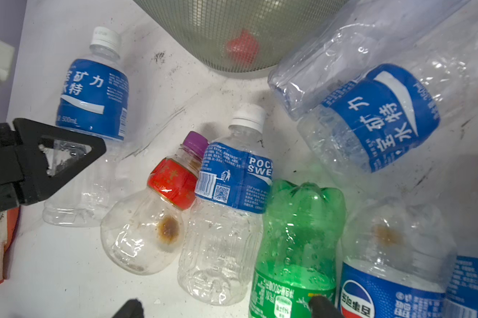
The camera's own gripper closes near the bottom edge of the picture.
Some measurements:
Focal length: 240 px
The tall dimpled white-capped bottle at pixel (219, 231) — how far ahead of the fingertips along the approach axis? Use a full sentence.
The forward offset of the tall dimpled white-capped bottle at pixel (219, 231) from the gripper's fingertips along the gripper's axis is 94 millimetres.
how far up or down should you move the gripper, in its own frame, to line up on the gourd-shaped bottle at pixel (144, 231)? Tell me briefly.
Go 55 millimetres down.
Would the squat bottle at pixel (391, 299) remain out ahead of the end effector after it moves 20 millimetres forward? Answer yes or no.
yes
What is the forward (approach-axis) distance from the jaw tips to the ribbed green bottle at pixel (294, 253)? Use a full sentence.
The forward offset of the ribbed green bottle at pixel (294, 253) from the gripper's fingertips along the gripper's axis is 68 millimetres.
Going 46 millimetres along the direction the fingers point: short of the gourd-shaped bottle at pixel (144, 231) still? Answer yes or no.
yes
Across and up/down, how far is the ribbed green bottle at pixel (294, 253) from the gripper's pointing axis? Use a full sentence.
Move the gripper 52 millimetres to the right and 40 millimetres down.
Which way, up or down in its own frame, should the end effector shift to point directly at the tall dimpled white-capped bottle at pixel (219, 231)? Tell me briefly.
It's down.
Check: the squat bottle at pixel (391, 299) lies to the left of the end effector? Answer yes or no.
no
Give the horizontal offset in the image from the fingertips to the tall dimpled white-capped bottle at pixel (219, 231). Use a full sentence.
Centering the tool tip on the tall dimpled white-capped bottle at pixel (219, 231) calls for a sideways translation of 2 millimetres to the left.
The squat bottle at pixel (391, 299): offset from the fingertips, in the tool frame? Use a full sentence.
You'd move 100 millimetres to the right, 40 millimetres down and 33 millimetres forward.
